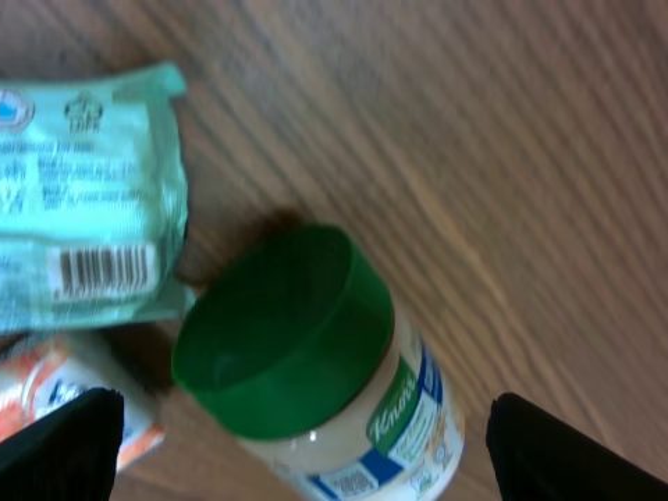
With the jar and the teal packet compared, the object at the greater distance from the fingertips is the teal packet.
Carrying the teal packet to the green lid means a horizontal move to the right in the frame.
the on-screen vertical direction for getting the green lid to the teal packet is up
